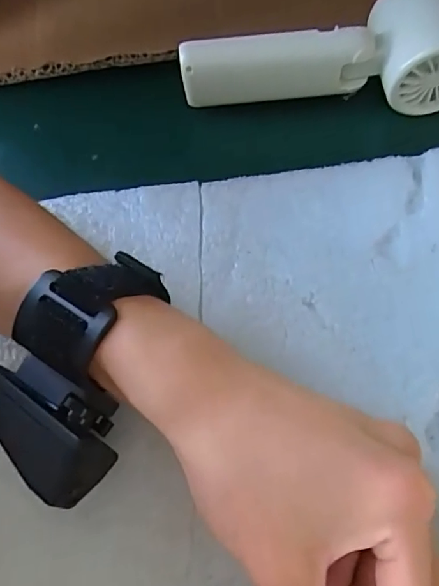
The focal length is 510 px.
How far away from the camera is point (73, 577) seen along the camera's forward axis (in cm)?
21.9

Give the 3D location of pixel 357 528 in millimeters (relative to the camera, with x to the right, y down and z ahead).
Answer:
(44, 75, 161)

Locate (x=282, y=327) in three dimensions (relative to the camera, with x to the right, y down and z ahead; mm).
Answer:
(31, 17, 252)

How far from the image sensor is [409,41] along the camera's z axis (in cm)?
26.6

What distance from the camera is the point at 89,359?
0.19 meters

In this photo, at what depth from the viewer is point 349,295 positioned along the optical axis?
0.26 m

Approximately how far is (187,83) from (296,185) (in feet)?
0.28

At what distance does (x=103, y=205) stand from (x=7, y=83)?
112mm

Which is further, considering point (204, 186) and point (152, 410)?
point (204, 186)

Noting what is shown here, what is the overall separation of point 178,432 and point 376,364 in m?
0.12

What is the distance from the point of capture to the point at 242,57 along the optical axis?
0.28m

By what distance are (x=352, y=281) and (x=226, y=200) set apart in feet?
0.27

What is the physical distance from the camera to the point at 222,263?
0.27 meters

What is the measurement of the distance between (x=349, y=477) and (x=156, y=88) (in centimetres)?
25.4

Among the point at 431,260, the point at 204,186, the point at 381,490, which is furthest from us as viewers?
the point at 204,186

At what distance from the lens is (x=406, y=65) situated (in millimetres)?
267

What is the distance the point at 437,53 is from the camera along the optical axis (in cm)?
26.1

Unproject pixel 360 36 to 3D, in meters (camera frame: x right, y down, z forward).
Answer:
(0.075, -0.136, 0.268)

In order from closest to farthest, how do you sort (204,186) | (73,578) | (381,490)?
(381,490) < (73,578) < (204,186)

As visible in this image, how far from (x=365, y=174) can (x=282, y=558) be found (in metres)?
0.20

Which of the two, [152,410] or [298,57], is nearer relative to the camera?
[152,410]

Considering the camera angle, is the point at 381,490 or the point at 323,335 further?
the point at 323,335

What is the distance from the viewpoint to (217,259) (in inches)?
10.53
